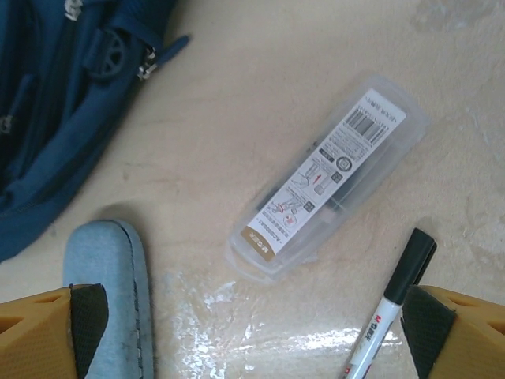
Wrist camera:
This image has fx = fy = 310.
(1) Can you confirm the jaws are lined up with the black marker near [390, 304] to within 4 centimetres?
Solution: no
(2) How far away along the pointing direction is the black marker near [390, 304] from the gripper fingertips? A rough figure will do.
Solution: about 6 centimetres
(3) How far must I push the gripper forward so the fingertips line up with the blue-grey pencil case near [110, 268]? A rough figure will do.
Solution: about 9 centimetres
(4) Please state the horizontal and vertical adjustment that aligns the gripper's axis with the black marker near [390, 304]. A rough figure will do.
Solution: 8 centimetres to the right, then 6 centimetres down
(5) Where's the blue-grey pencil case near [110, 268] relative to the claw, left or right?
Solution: left
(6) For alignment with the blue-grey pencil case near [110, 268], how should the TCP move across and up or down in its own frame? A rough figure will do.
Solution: 10 centimetres to the left, then 6 centimetres down
